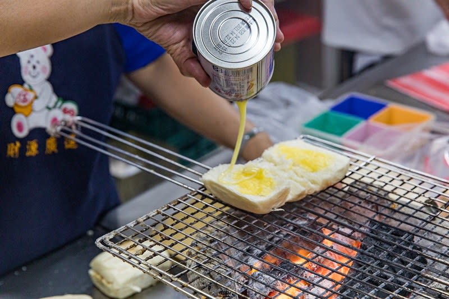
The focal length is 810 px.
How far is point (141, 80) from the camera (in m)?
1.04
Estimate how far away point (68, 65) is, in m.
0.96
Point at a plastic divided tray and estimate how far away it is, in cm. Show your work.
Pixel: (371, 125)
Edges: (304, 123), (429, 129)
Apparent span = sqrt((429 - 304)**2 + (129 - 123)**2) = 125 px
True span ~ 17.3 cm
Depth = focal length * true span / apparent span = 810 * 17.3 / 125 = 112.1 cm
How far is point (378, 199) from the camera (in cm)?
81.2
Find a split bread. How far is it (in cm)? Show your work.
Pixel: (276, 176)
Edges: (209, 191), (348, 160)
Apparent span = sqrt((348 - 209)**2 + (191 - 160)**2) = 142 px
True span ~ 14.3 cm
Depth = focal length * true span / apparent span = 810 * 14.3 / 142 = 81.6 cm
